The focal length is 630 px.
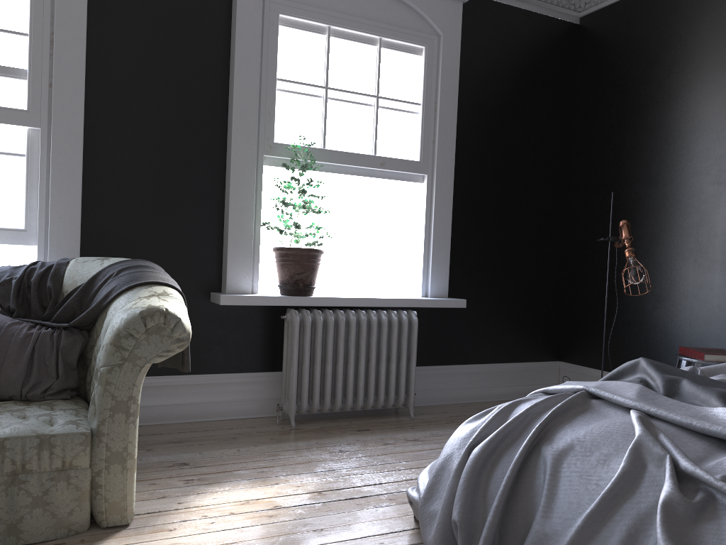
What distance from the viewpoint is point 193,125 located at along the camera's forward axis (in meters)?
4.35

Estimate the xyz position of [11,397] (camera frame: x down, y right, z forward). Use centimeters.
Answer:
(52, -164, 294)

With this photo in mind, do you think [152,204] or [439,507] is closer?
[439,507]

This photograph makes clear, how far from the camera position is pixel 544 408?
2.46 m

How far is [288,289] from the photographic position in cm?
445

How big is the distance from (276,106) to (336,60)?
609 mm

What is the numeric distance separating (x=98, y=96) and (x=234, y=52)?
0.95m

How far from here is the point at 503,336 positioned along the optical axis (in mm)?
5628

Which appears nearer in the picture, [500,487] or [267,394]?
[500,487]

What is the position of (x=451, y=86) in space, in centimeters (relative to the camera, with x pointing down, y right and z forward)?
(-161, 72, 509)

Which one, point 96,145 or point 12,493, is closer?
point 12,493

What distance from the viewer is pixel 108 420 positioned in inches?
104

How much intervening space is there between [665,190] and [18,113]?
4.62 m

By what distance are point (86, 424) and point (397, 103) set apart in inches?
132

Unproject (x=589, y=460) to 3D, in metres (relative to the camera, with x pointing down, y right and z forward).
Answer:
(0.58, 0.76, 2.10)

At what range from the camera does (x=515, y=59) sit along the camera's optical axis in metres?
5.53

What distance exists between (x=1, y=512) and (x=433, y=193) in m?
3.67

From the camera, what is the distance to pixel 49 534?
2524 mm

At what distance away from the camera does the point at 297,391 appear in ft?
15.0

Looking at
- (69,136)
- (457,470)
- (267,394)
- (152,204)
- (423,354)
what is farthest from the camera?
(423,354)

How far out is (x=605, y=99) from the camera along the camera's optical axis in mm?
5520

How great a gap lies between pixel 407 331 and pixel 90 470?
2603mm

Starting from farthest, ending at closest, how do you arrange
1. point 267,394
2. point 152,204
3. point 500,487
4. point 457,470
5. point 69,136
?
1. point 267,394
2. point 152,204
3. point 69,136
4. point 457,470
5. point 500,487
